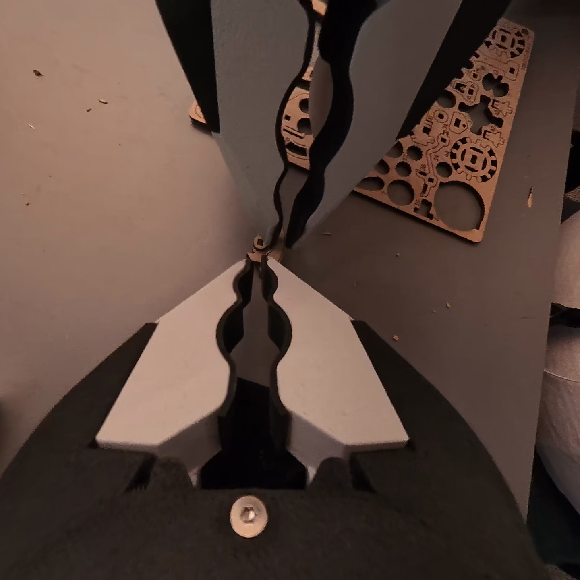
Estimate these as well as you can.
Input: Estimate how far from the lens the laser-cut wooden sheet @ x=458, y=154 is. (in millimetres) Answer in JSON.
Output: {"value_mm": 207}
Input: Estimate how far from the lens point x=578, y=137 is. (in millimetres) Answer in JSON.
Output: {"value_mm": 399}
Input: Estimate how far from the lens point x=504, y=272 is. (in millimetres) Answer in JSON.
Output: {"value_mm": 201}
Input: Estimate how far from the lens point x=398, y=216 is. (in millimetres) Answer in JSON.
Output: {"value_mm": 195}
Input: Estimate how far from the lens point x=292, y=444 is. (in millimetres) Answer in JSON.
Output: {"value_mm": 72}
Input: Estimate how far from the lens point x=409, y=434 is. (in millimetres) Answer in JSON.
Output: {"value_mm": 68}
